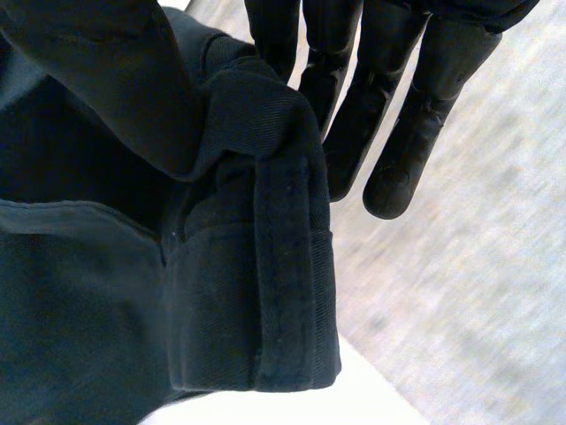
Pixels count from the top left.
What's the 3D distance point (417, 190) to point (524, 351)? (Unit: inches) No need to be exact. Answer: 11 in.
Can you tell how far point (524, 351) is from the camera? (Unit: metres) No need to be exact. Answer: 0.52 m.
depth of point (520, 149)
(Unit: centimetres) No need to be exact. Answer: 54 cm.
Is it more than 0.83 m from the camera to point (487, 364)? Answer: No.
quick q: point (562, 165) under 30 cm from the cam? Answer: No.
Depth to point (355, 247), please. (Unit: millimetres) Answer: 638 mm.
